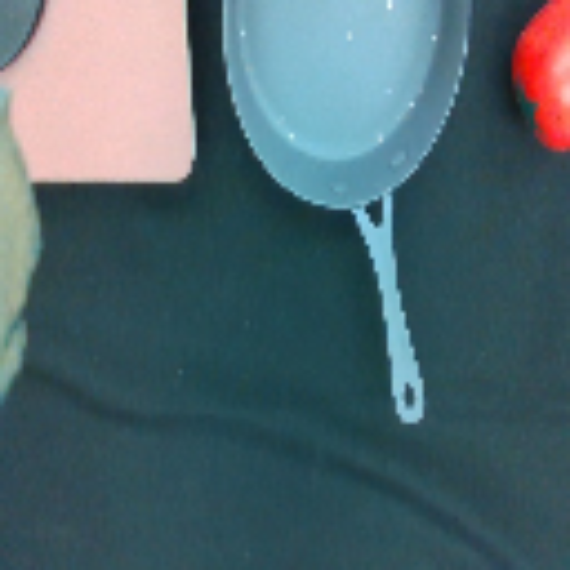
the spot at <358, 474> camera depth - 37.6 cm
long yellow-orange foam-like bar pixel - Not in this picture
